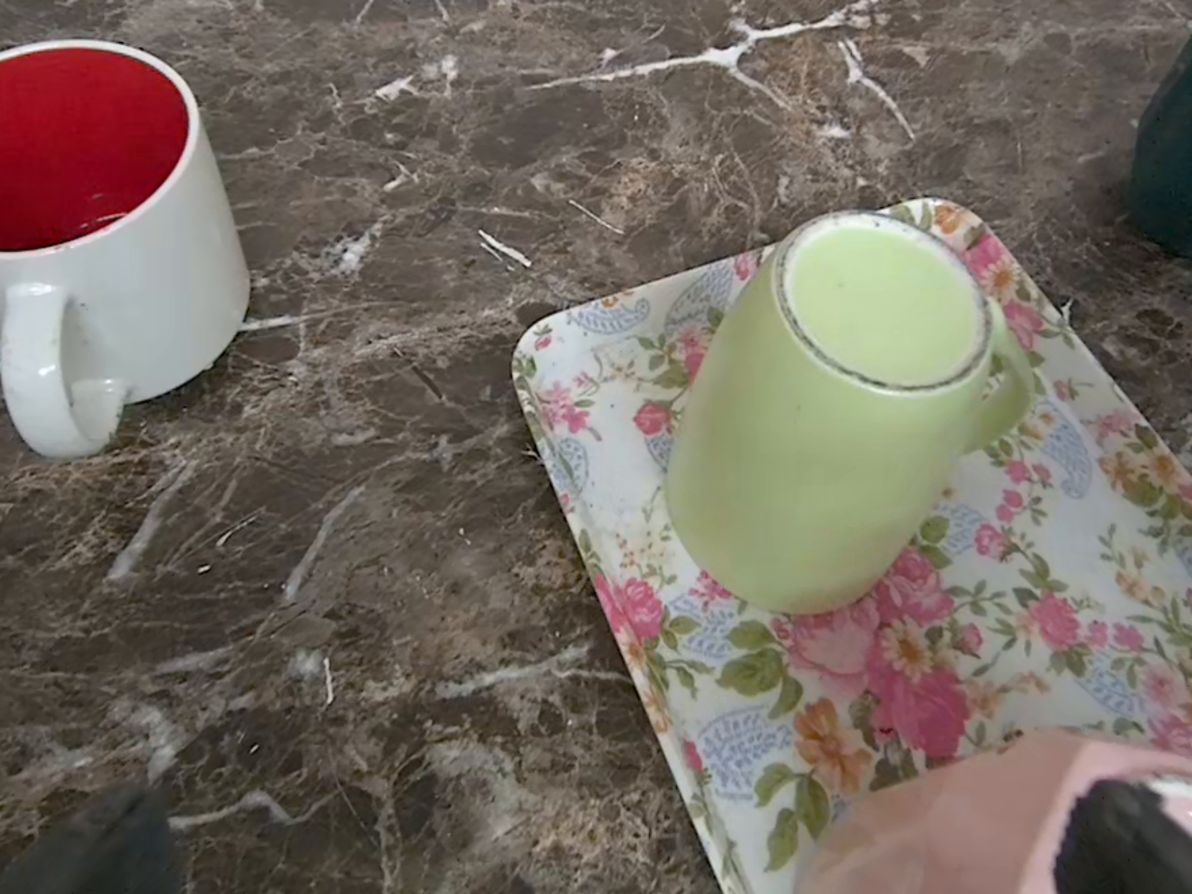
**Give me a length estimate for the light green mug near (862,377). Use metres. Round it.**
Approx. 0.12 m

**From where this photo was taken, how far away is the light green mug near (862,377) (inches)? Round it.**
Approx. 9 in

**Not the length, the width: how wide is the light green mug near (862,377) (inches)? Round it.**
Approx. 3 in

